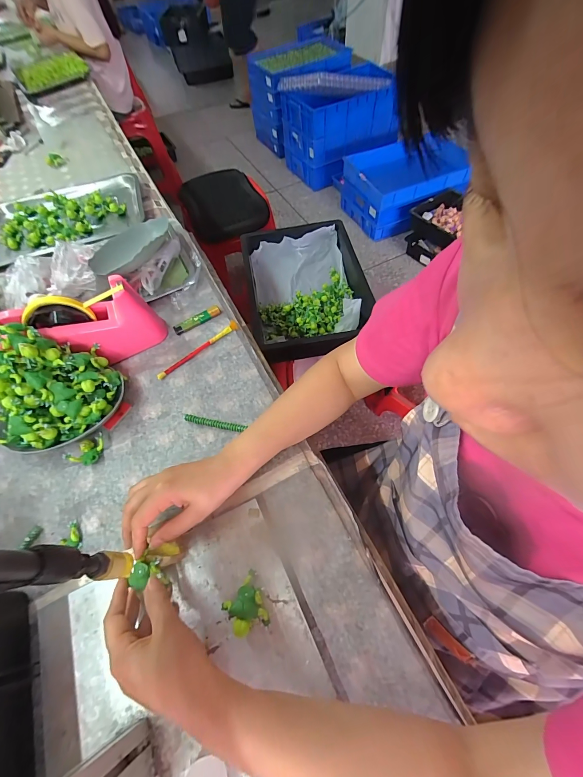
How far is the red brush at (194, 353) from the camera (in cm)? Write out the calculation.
Edges: (159, 380), (237, 322)
Physical size parallel to the image plane ≈ 15.2 cm
Size in the image = sqrt((237 - 159)^2 + (380 - 322)^2) = 97 px
Focal length ≈ 320 px
Depth = focal length * physical size / size in the image = 320 * 15.2 / 97 = 50.1 cm
